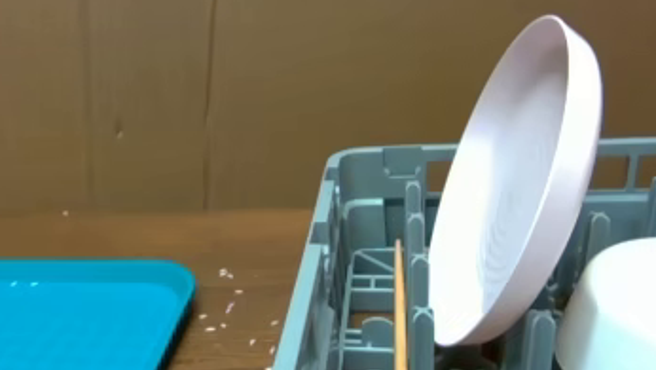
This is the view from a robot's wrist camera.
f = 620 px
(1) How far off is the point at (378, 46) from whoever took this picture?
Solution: ~64.2 cm
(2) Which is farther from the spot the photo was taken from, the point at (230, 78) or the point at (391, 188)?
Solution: the point at (230, 78)
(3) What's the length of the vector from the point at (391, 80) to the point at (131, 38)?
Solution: ~27.6 cm
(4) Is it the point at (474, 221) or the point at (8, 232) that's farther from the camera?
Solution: the point at (8, 232)
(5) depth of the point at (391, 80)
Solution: ~65.3 cm
